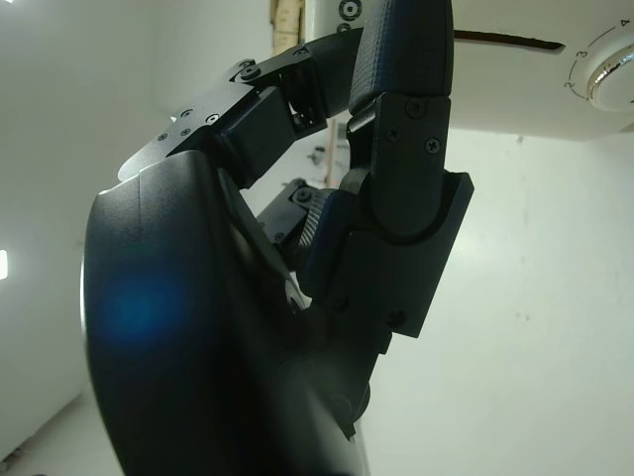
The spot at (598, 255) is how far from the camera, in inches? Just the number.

6.6

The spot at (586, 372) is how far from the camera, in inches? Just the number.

6.5

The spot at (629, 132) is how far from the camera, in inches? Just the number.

6.1

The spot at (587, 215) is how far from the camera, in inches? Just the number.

6.9

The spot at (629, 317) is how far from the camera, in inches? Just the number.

5.7

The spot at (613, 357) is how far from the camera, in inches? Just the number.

6.0

